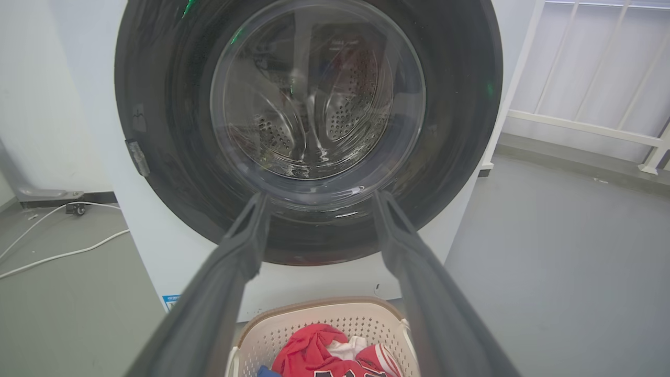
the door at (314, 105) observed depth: 40.2 centimeters
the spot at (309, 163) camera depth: 45.5 centimeters
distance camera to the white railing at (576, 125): 151.9 centimeters
